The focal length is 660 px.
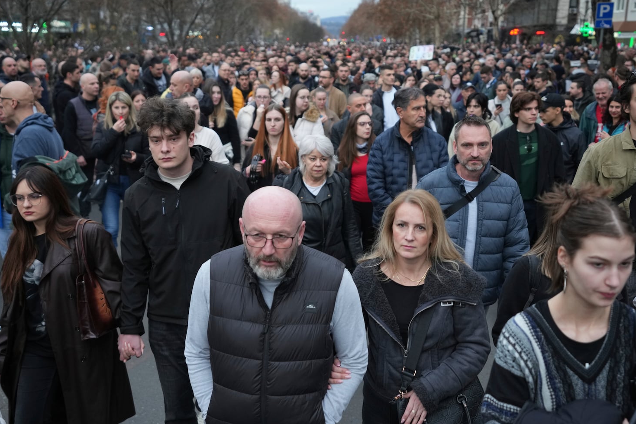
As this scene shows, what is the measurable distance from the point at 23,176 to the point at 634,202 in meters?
3.81

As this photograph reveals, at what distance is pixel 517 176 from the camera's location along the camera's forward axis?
19.4ft

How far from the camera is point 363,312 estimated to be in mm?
3182

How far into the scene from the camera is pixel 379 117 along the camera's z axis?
9.29 meters

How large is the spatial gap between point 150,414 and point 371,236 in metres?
2.84

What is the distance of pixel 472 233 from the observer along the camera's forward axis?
4183 millimetres

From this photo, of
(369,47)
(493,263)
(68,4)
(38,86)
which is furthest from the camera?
(369,47)

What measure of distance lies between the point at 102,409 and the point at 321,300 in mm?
1661

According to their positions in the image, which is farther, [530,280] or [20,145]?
[20,145]

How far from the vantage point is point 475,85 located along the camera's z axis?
672 inches

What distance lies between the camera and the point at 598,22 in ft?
54.1

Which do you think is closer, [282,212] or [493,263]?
[282,212]

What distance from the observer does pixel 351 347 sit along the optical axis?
2.84 meters

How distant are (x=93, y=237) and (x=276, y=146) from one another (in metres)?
3.11

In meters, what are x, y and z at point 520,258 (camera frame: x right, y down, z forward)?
(1.04, 0.24, 3.36)

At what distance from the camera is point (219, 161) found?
5.83 metres

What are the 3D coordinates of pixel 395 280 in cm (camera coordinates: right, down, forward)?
(39, 34, 324)

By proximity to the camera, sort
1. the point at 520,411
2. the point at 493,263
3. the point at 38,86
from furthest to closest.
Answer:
the point at 38,86 → the point at 493,263 → the point at 520,411

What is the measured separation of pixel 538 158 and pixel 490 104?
517 centimetres

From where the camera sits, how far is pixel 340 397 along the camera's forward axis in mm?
2796

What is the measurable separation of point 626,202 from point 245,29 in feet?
224

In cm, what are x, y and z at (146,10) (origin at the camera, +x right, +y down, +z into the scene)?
(-948, -1117, 3653)

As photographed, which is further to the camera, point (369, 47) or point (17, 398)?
point (369, 47)
